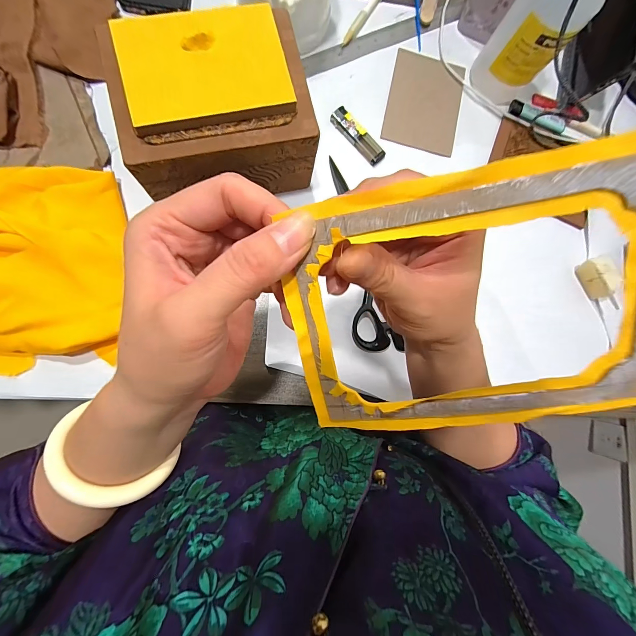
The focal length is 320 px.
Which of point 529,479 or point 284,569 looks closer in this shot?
point 284,569

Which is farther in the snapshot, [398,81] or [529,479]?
[398,81]

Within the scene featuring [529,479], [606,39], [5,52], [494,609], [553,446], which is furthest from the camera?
[553,446]

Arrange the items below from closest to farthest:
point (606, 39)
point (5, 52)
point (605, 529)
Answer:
point (5, 52)
point (606, 39)
point (605, 529)

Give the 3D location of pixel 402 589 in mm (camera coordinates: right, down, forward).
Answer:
(45, 146, 170)

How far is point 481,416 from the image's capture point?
0.146m

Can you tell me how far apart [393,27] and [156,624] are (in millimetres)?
640

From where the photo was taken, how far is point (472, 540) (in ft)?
0.688

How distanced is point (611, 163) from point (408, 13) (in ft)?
1.646

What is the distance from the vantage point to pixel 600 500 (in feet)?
2.868

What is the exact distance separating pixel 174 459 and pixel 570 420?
115.6 centimetres

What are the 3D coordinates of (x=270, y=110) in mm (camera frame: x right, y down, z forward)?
(-44, -191, 291)

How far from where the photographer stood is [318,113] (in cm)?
40.4

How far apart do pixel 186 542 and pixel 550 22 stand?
565 mm

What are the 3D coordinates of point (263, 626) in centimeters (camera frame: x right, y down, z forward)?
(-2.6, 14.8, 15.2)

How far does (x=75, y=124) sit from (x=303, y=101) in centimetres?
27.6

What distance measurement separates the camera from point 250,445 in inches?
11.27

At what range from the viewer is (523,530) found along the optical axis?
21.2cm

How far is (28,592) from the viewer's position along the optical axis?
180 millimetres

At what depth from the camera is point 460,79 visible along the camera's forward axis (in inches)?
17.13

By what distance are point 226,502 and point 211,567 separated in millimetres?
39

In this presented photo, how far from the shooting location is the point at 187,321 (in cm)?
11.6

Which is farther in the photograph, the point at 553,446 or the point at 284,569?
the point at 553,446
